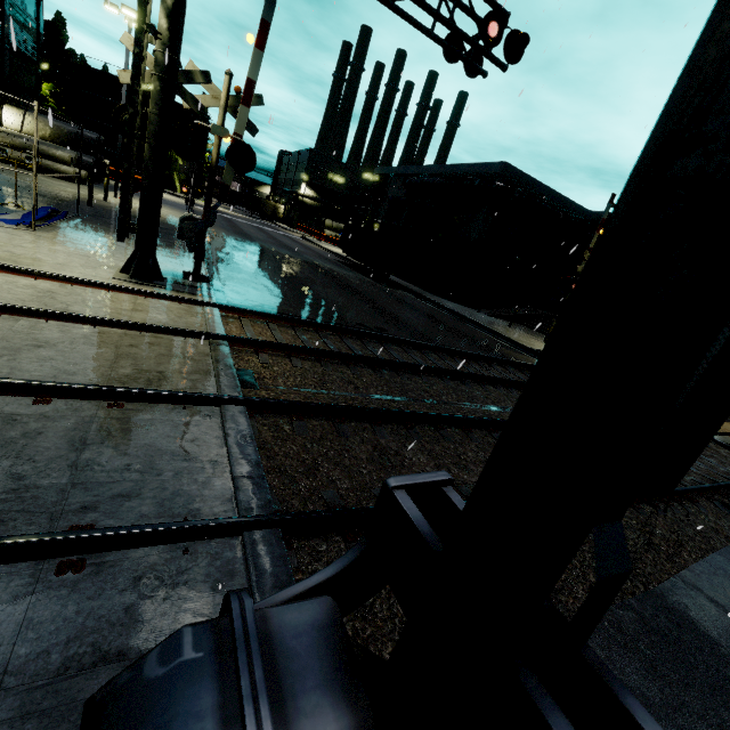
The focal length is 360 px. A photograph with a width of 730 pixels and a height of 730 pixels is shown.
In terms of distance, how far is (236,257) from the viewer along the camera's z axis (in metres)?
18.2

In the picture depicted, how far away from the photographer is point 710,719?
3.11 m

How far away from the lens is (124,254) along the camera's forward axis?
10531 mm

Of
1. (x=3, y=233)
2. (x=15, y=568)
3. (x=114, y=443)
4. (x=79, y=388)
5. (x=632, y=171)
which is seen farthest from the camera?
(x=3, y=233)

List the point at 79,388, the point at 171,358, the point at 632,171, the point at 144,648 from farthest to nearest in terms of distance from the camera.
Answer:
the point at 171,358 > the point at 79,388 > the point at 144,648 > the point at 632,171

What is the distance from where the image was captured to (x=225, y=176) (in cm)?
973

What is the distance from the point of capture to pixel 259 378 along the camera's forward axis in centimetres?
639

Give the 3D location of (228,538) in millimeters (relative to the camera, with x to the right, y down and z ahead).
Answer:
(-1105, 1410, 2959)

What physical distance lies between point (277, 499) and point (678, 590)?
5.12 m

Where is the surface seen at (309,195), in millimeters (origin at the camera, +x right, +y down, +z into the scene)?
(-10931, -33471, 72125)

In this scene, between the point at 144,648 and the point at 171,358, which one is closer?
the point at 144,648

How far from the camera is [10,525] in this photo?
8.29 ft

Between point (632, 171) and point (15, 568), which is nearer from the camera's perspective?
point (632, 171)

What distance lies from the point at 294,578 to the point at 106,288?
7.27 m

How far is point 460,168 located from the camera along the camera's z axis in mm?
30719

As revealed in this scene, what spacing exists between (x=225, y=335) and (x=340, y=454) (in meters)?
3.44

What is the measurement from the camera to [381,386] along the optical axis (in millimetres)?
7812

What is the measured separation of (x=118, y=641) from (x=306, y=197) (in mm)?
78838

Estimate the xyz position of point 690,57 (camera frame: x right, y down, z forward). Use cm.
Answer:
(39, -37, 44)

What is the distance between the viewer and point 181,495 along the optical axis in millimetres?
3215

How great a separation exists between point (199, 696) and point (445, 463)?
16.7 feet

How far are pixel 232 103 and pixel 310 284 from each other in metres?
8.80

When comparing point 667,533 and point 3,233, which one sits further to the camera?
point 3,233
